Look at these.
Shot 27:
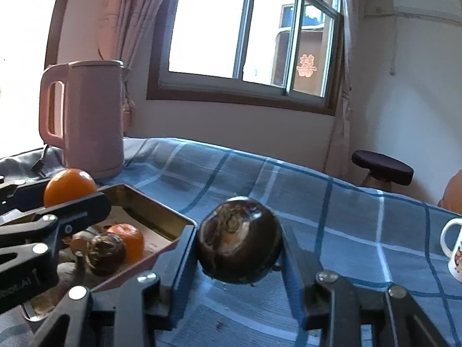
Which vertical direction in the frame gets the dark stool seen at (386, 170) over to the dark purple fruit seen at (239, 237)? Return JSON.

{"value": "down"}

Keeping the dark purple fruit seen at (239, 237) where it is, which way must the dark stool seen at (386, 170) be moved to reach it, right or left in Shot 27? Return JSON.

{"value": "left"}

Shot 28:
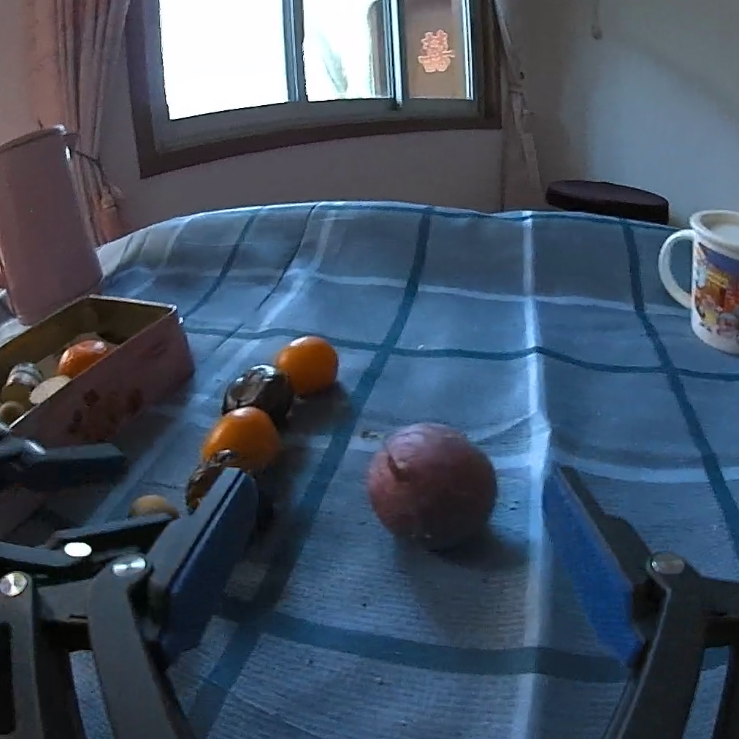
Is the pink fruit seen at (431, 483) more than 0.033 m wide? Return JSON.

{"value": true}

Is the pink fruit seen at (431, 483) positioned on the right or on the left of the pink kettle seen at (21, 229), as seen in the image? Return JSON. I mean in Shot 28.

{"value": "right"}

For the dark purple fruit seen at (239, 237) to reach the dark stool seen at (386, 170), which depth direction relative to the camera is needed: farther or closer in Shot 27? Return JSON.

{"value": "farther"}

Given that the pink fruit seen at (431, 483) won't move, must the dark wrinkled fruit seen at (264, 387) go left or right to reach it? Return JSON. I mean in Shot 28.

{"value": "right"}

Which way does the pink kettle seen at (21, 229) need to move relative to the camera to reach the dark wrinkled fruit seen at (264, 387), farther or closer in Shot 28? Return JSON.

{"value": "closer"}

